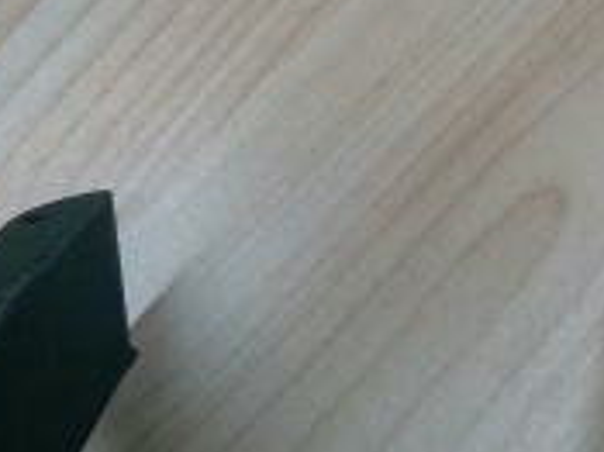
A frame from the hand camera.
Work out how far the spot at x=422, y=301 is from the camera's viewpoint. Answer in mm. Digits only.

106

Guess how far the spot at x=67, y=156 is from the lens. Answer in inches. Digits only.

4.7

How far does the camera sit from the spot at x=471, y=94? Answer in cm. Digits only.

12.1

